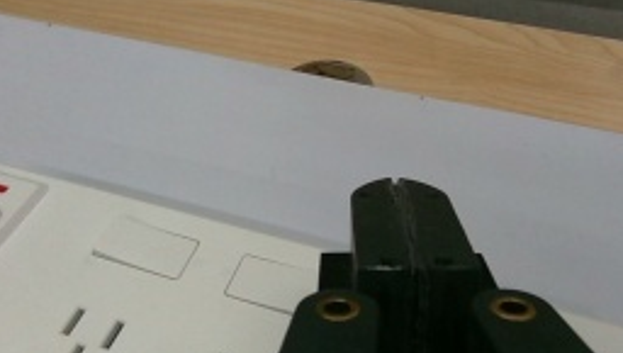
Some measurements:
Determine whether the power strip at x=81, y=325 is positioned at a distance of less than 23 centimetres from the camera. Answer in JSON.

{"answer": true}

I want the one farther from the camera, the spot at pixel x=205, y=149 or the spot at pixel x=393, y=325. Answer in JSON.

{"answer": "spot at pixel x=205, y=149"}

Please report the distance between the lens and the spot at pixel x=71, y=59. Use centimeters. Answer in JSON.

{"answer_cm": 27.1}

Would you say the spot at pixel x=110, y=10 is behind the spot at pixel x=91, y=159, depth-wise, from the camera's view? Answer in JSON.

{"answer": true}

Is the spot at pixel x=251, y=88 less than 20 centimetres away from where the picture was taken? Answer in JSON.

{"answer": false}

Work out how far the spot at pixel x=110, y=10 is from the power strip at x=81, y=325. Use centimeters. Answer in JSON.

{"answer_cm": 25.0}

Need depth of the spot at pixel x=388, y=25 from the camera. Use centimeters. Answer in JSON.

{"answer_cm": 30.9}

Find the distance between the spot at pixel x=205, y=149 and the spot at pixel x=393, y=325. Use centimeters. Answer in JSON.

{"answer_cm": 16.0}

